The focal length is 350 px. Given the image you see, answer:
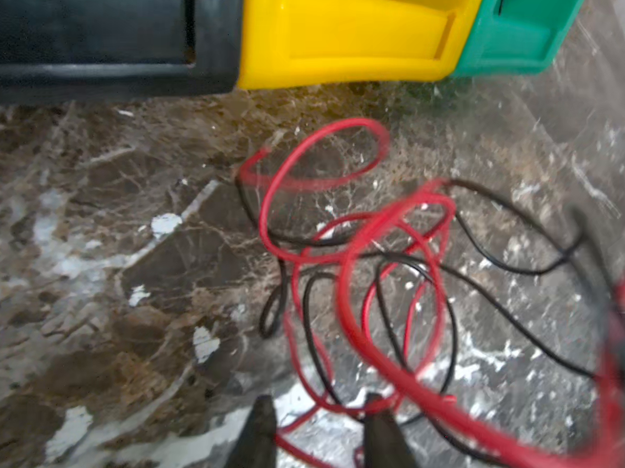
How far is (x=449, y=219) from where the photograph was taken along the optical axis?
0.197 m

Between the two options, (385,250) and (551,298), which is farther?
(551,298)

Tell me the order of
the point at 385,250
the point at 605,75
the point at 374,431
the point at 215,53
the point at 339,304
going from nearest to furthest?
the point at 374,431 < the point at 215,53 < the point at 339,304 < the point at 385,250 < the point at 605,75

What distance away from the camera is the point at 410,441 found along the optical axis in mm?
154

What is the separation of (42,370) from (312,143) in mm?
119

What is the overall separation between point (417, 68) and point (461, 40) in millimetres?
29

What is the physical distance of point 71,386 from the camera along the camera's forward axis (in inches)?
3.92

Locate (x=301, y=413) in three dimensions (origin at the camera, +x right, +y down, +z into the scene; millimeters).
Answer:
(-4, 60, 132)

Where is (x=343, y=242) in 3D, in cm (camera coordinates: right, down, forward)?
(1.4, 0.3, 15.7)

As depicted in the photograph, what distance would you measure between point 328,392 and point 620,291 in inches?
11.75

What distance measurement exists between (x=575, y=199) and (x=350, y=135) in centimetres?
23.4

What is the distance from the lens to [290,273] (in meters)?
0.141

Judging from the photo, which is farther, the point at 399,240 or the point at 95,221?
the point at 399,240

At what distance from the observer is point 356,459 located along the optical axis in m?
0.139

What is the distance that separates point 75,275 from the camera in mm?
105

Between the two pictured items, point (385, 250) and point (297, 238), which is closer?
point (297, 238)

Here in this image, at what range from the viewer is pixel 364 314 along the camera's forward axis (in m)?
0.154

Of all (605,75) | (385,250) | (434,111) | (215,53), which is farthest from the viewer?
(605,75)

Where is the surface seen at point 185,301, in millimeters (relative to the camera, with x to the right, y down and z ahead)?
(-42, 21, 119)

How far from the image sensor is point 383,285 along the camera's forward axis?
164 mm

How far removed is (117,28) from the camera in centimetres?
8.6

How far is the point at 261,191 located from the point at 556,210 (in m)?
0.244

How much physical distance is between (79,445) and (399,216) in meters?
0.145
